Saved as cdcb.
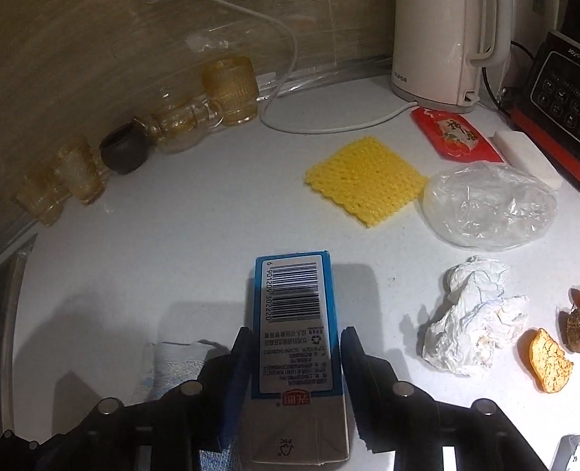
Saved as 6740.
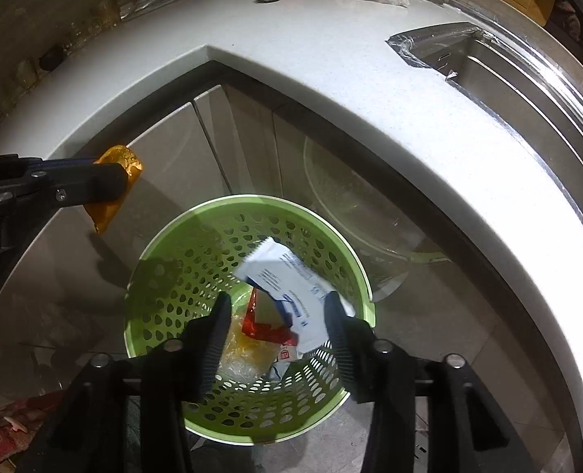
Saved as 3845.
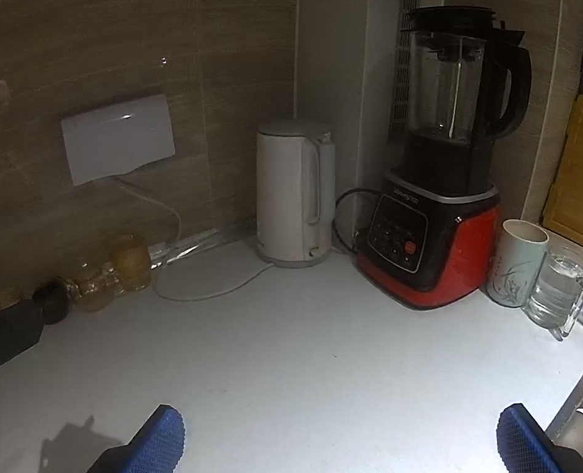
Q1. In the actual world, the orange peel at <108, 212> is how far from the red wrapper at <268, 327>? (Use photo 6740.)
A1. 13.3 inches

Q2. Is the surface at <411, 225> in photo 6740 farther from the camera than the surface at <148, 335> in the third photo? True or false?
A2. false

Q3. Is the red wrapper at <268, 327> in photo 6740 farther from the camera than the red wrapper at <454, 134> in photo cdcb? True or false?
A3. true

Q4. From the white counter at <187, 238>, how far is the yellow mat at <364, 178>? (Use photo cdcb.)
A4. 6.9 inches

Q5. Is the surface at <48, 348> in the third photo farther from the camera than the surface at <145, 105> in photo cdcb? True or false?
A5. true

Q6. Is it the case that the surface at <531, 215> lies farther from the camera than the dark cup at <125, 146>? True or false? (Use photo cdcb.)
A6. false

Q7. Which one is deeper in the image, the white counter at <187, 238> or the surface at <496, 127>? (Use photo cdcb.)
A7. the surface at <496, 127>

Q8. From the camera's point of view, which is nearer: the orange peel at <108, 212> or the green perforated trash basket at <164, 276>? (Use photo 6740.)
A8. the orange peel

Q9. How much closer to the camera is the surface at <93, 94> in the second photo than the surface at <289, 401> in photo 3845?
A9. 11.2 inches

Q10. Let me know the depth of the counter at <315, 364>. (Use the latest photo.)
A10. 19.6 inches

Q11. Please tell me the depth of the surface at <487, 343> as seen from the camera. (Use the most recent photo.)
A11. 20.1 inches

